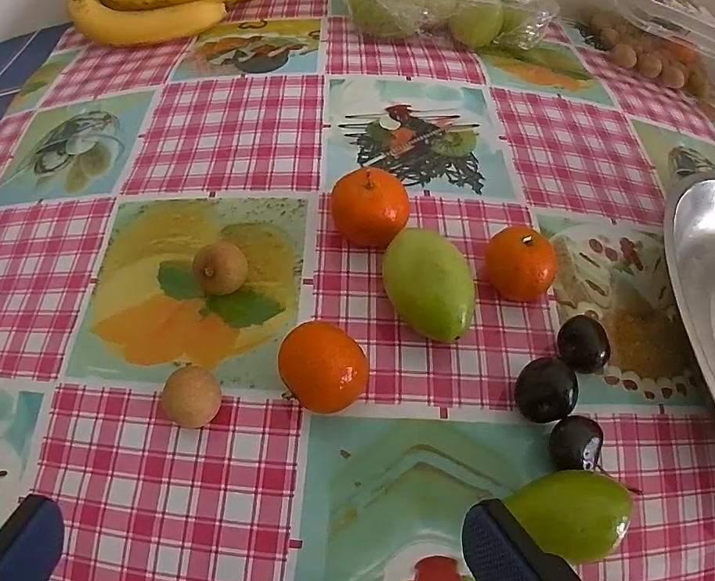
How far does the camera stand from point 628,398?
20.7 centimetres

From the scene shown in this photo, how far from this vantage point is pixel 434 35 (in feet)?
1.18

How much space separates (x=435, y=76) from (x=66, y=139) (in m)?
0.28

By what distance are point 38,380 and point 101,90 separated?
0.845ft

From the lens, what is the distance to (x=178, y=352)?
0.21m

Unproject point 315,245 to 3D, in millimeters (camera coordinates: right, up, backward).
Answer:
(-21, 23, -246)

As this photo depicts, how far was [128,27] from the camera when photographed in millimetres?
358

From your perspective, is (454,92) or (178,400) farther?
(454,92)

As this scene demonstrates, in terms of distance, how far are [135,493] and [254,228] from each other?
0.15m

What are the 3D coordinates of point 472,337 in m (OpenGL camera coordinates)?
(0.054, -0.020, -0.221)

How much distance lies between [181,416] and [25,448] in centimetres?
8.6

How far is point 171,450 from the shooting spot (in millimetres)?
183

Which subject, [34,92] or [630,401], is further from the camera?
[34,92]

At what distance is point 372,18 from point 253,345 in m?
0.29

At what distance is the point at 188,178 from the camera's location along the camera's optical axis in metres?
0.27

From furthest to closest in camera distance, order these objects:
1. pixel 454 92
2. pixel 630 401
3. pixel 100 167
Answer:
pixel 454 92 > pixel 100 167 > pixel 630 401

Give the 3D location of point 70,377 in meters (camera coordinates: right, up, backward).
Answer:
(-0.136, -0.040, -0.198)

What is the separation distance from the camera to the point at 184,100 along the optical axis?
0.32 meters

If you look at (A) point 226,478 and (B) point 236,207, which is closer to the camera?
(A) point 226,478

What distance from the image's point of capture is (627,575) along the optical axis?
0.524ft

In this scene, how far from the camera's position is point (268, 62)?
13.47 inches

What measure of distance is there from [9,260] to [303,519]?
232 mm

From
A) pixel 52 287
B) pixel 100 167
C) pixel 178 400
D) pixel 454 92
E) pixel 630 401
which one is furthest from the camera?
pixel 454 92
